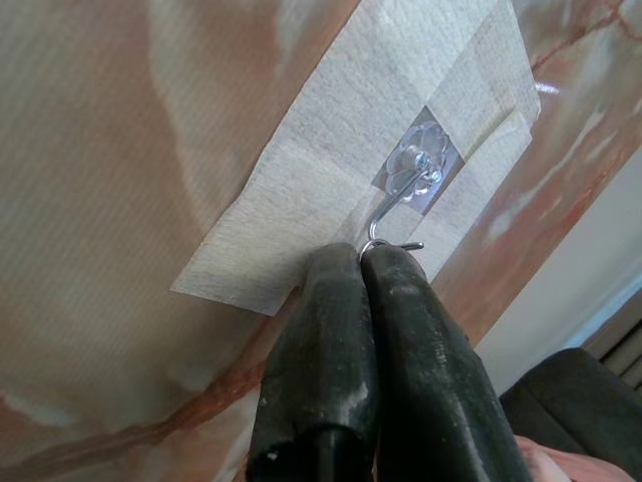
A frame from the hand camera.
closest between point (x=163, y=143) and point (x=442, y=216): point (x=163, y=143)
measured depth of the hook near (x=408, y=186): 0.112 m
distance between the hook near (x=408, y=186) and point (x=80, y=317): 0.084 m
